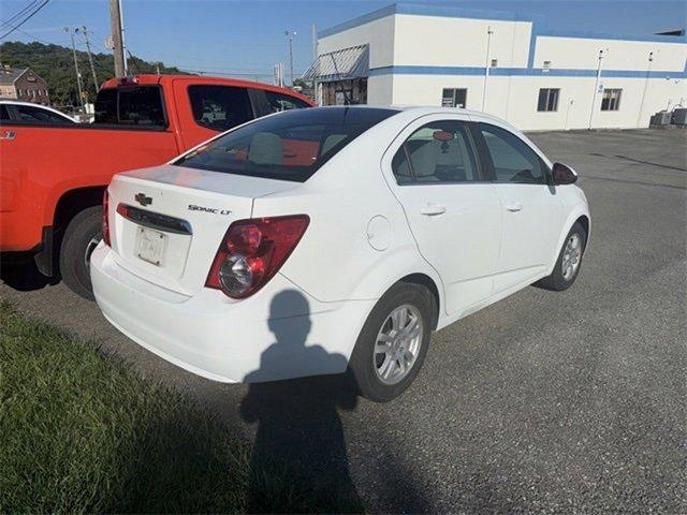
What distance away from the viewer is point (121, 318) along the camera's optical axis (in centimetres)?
282

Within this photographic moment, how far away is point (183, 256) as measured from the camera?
8.11 feet

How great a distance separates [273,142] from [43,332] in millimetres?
2158

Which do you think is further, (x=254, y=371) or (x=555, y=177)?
(x=555, y=177)

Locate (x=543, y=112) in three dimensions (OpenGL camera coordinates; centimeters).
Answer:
(1352, 982, -3372)

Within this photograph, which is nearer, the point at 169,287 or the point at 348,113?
the point at 169,287

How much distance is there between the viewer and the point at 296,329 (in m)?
2.38

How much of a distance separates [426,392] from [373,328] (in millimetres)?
753

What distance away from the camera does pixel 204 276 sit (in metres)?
2.38

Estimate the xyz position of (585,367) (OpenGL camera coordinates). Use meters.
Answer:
(1.68, -0.76, -3.46)

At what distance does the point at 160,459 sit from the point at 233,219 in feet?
3.80

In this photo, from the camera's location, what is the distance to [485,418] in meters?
2.86

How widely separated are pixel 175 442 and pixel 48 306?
8.26ft

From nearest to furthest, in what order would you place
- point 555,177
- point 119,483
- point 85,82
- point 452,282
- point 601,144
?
point 119,483, point 452,282, point 555,177, point 601,144, point 85,82

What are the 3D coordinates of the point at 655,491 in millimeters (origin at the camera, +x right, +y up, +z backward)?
(1451, -1091, -2322)

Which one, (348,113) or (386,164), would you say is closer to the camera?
(386,164)

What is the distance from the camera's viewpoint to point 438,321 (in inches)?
128

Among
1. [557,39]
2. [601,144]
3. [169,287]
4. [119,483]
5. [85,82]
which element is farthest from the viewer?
[85,82]

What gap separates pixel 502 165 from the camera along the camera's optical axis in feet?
12.5

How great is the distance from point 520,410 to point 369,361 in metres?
0.98

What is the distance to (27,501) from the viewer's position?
6.79ft

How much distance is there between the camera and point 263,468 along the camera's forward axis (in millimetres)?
2330

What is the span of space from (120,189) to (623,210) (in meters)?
8.92
